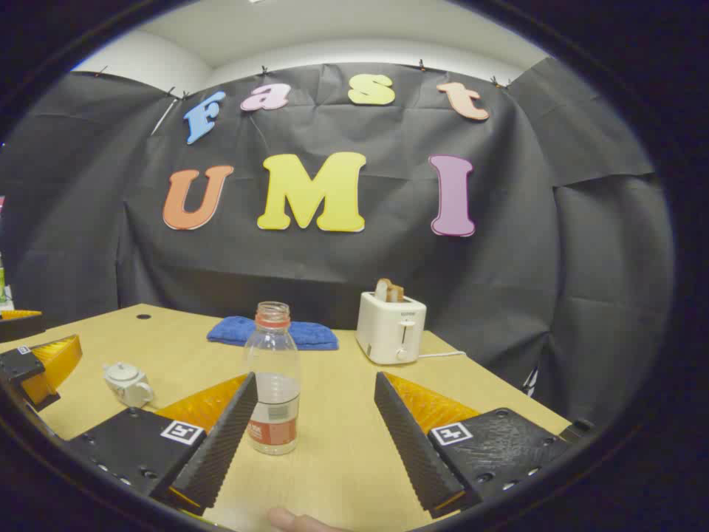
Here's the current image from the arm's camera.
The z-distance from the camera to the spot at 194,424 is 6.2 centimetres.
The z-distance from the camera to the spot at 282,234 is 71.2 centimetres.
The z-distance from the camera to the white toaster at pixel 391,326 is 49.1 centimetres.
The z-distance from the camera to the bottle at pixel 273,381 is 17.4 centimetres.
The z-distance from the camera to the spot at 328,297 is 70.8 centimetres.
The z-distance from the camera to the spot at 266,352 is 17.9 centimetres.
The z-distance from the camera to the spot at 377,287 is 62.5 centimetres.
